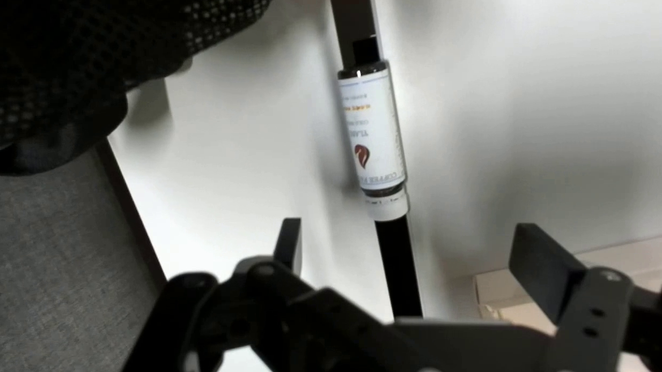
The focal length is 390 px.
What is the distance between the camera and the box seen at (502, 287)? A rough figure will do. 0.20 metres
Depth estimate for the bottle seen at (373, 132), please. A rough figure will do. 0.19 metres
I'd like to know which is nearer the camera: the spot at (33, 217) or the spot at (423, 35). the spot at (423, 35)
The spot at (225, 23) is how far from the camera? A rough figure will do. 0.12 metres
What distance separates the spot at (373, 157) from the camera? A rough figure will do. 0.19 metres
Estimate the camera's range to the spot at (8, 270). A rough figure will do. 0.21 metres
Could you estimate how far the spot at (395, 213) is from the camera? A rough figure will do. 0.21 metres
